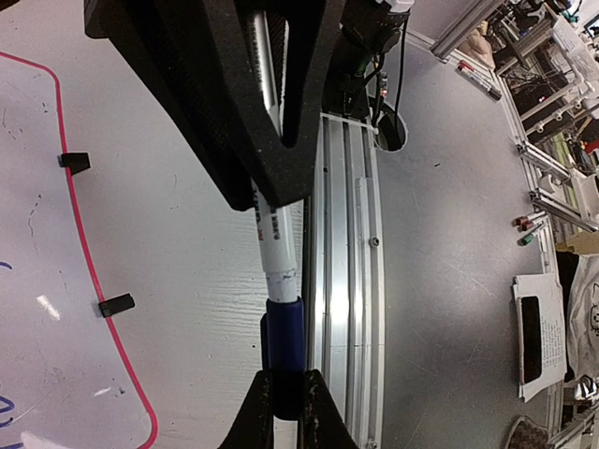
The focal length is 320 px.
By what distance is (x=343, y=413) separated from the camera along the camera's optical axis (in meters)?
0.299

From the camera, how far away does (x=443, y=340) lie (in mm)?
366

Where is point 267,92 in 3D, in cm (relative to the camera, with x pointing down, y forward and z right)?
(-3.4, 8.2, -0.7)

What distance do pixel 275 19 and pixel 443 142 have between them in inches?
19.03

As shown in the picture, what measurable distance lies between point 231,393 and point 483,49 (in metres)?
1.421

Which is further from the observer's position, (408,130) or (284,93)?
(408,130)

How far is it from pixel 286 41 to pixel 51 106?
0.327 m

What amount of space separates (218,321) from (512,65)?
160.3 centimetres

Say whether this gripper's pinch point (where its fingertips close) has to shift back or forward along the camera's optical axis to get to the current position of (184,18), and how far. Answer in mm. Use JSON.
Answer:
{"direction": "back", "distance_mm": 36}

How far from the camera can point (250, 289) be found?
0.322 meters

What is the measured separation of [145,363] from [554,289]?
2.281 feet

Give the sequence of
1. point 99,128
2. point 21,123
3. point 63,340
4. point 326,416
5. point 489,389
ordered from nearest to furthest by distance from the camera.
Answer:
point 326,416
point 63,340
point 21,123
point 99,128
point 489,389

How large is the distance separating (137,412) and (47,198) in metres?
0.203

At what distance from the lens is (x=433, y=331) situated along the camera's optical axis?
1.198 feet

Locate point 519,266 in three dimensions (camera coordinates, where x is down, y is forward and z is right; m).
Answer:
(0.085, 0.469, 0.412)

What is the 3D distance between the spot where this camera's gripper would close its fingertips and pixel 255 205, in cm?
5.7

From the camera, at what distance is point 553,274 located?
1.591 feet

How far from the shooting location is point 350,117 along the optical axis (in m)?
0.427

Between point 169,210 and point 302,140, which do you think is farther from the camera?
point 169,210

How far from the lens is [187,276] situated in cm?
30.4

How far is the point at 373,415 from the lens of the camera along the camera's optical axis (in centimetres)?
30.6

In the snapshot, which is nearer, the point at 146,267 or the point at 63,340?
the point at 63,340

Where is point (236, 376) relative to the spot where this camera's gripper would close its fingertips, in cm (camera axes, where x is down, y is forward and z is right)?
(10.5, 19.5, -5.5)

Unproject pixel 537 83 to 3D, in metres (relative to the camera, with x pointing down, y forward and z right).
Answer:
(-1.095, 1.884, 1.995)

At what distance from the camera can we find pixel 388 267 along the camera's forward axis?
0.372 m

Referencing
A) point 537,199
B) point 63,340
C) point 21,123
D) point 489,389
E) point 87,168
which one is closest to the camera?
point 63,340

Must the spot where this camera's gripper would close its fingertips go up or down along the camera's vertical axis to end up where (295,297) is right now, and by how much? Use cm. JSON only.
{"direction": "up", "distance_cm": 2.9}
